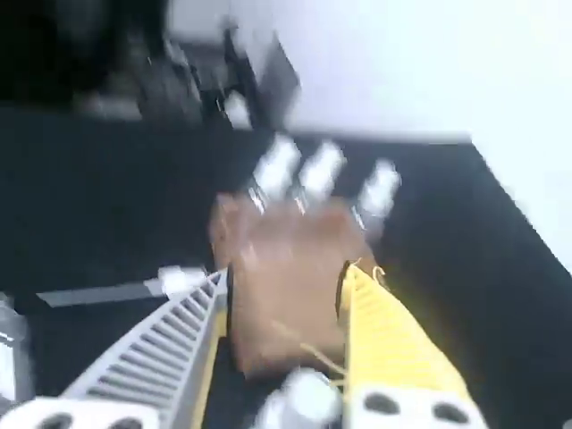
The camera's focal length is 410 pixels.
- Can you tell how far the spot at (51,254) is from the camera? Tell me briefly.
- The camera is 0.367 metres from the spot at (51,254).
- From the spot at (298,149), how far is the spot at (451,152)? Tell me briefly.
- It comes to 0.317 metres.
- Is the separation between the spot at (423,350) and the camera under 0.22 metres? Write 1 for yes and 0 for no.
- 1
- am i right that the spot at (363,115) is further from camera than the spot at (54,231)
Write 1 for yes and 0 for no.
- 1
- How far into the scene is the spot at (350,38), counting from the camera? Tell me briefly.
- Approximately 1.108 metres.
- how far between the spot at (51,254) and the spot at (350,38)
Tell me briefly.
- Roughly 0.982 metres in a straight line.
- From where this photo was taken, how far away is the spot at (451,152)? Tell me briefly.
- About 0.728 metres.
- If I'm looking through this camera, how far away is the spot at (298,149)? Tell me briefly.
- Depth: 0.584 metres.
